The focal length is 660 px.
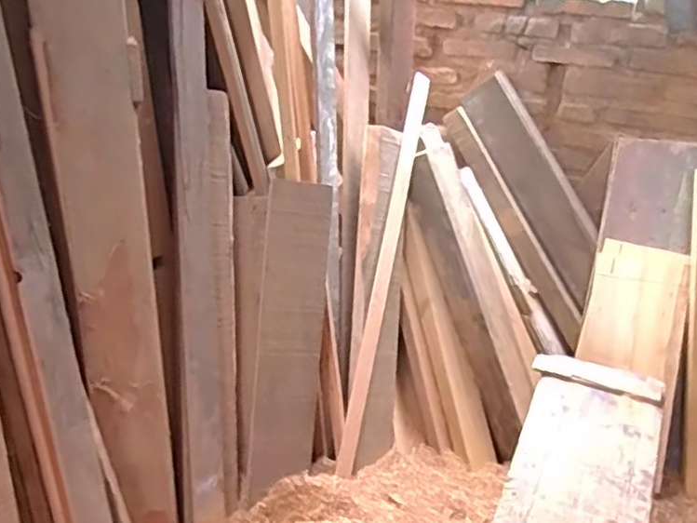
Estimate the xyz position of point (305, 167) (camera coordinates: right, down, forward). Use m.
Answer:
(-0.078, -0.170, 1.203)

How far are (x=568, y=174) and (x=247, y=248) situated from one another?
0.886 m

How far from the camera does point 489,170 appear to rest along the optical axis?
1.613m

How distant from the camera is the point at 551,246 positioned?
160.7 centimetres

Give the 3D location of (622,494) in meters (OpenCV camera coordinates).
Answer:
(0.366, 0.312, 0.880)

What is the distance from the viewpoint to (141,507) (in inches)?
39.76

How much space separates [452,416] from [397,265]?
1.164 feet

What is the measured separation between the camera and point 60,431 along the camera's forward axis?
2.911 ft

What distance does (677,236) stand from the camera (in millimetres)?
1450

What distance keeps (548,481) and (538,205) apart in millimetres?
836

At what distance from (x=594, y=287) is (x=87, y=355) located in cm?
108.2

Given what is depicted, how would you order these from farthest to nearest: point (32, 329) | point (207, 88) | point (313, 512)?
1. point (313, 512)
2. point (207, 88)
3. point (32, 329)

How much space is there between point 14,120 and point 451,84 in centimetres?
110.5

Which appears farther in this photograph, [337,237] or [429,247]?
[429,247]

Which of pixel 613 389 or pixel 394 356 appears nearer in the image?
pixel 613 389

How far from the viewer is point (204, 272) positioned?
1066 mm

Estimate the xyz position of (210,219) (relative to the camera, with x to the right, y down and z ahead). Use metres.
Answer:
(-0.223, -0.068, 1.070)

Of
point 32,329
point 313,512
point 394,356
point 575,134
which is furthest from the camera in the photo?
point 575,134

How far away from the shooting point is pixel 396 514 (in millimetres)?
1220

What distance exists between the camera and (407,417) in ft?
4.658

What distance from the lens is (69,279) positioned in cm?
87.8

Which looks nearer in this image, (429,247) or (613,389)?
(613,389)

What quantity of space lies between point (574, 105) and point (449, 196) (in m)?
0.430
